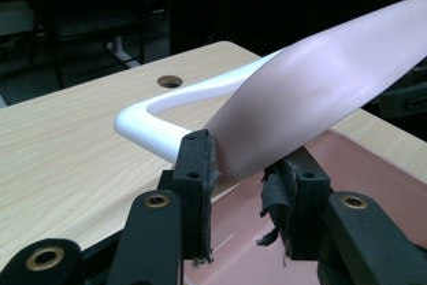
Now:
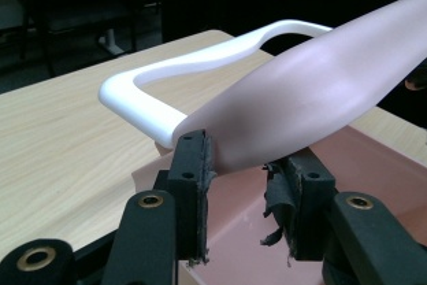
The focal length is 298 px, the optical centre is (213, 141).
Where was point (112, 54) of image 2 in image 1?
[120, 60]
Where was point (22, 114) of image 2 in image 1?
[33, 126]
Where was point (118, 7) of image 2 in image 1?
[127, 14]
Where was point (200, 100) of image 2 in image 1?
[211, 115]
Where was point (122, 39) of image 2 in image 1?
[130, 44]
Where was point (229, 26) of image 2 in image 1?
[238, 37]
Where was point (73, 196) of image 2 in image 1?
[84, 214]
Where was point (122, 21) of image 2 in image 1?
[131, 28]
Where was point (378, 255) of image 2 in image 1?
on the gripper
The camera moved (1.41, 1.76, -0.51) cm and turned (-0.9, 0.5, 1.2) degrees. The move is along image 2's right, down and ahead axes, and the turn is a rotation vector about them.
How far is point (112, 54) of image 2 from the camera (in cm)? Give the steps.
Match in image 1: (120, 60)
Lens distortion: small
Without the rotation = (120, 60) rotated by (0.9, -0.5, -1.2) degrees = (115, 57)
Disparity in x = 115 - 112 = 3 px, too small to triangulate
Depth ≈ 187.8 cm
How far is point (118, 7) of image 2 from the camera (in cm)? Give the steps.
Match in image 1: (127, 14)
Lens distortion: small
Without the rotation = (127, 14) rotated by (0.9, -0.5, -1.2) degrees = (121, 10)
Disparity in x = 121 - 118 = 3 px, too small to triangulate
Depth ≈ 133.5 cm
